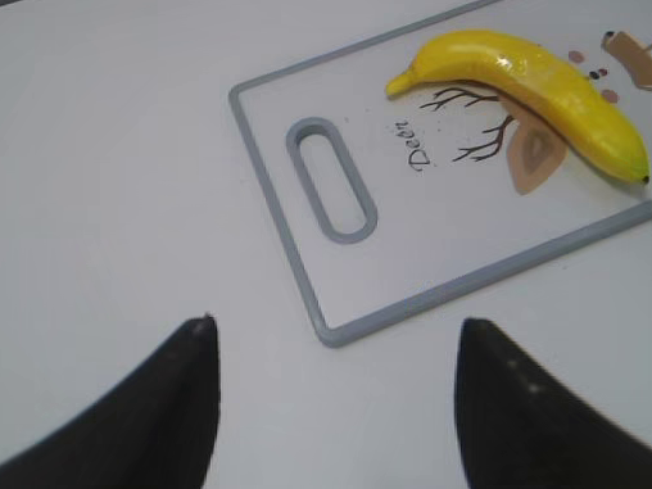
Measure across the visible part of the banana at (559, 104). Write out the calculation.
True span: about 15.9 cm
Endpoints: (417, 54), (638, 133)
Apparent span = sqrt((638 - 417)^2 + (133 - 54)^2) = 235 px
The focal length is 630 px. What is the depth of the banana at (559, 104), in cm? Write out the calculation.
Depth = focal length * true span / apparent span = 630 * 15.9 / 235 = 42.6 cm
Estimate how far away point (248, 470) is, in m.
0.35
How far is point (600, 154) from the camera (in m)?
0.41
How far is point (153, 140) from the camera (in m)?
0.48
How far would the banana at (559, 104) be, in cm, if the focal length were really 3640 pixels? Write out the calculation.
Depth = focal length * true span / apparent span = 3640 * 15.9 / 235 = 246.3 cm
